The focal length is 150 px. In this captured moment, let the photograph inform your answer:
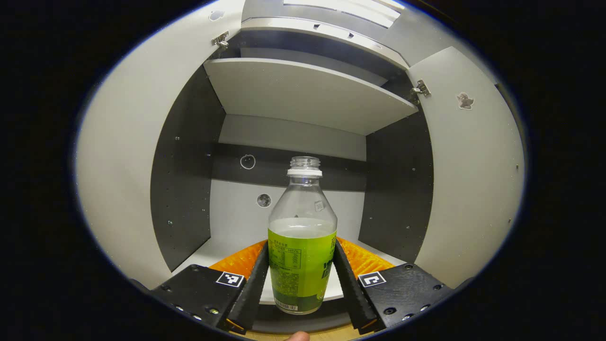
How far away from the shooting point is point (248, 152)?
0.38 m

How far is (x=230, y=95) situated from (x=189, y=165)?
0.21 metres

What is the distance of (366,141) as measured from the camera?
47.4 cm

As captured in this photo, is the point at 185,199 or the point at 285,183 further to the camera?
the point at 285,183

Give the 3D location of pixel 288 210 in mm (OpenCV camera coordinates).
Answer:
(-11, 32, 111)

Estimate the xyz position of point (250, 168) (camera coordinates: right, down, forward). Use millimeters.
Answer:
(-135, -12, 374)

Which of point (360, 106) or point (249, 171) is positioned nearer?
point (360, 106)

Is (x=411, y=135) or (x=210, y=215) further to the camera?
(x=210, y=215)

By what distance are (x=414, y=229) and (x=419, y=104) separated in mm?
326

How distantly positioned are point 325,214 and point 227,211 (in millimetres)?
344

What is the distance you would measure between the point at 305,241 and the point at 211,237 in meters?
0.40

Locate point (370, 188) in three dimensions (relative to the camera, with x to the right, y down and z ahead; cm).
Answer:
(21.1, 5.6, 42.9)

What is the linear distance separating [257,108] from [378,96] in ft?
0.98

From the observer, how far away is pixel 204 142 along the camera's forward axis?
281 millimetres

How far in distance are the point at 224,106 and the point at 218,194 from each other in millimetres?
273

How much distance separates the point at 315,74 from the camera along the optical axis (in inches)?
8.80

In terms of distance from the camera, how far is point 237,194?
0.37 m

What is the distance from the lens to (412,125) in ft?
0.91

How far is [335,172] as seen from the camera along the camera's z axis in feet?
1.40

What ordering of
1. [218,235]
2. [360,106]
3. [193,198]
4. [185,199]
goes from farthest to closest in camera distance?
1. [218,235]
2. [360,106]
3. [193,198]
4. [185,199]

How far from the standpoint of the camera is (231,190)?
0.36 m

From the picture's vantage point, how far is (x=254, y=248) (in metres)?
0.12

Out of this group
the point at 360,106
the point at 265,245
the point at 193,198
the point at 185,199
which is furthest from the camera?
the point at 360,106
